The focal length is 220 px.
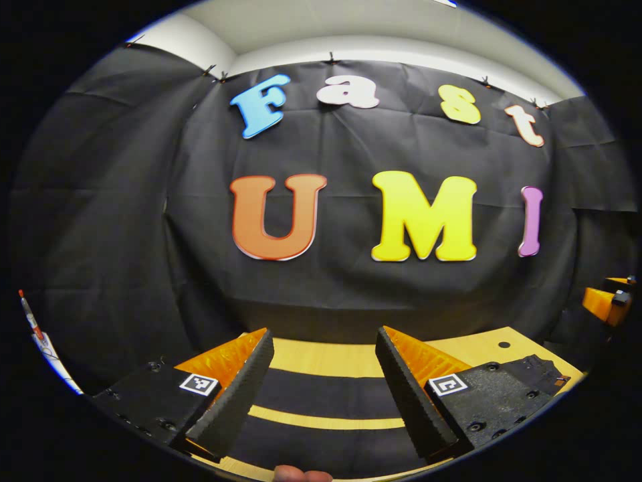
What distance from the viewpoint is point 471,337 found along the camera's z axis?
0.58 metres

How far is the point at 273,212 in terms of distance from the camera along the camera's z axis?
0.64m

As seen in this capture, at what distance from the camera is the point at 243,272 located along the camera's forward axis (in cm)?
64.1

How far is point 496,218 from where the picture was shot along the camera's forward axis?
52.2 centimetres

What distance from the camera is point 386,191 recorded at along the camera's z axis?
0.59 metres

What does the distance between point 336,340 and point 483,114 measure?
1131 mm

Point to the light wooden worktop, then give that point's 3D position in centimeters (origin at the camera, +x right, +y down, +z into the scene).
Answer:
(479, 348), at (53.5, 41.5, 48.8)

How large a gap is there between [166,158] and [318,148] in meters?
0.64

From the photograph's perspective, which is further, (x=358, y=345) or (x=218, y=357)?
(x=358, y=345)

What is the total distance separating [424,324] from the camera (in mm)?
588

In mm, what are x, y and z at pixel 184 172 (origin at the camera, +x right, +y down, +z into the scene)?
(-540, -307, 681)

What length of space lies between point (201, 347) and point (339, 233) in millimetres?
763

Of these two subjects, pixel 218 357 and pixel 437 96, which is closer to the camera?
pixel 218 357

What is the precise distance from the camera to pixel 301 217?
2.043 feet

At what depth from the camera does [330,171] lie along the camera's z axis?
24.24 inches

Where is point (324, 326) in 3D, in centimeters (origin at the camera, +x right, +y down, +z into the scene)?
(0.9, 30.1, 61.8)

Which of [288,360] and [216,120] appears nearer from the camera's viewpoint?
[288,360]

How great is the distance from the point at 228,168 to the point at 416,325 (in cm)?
86.7
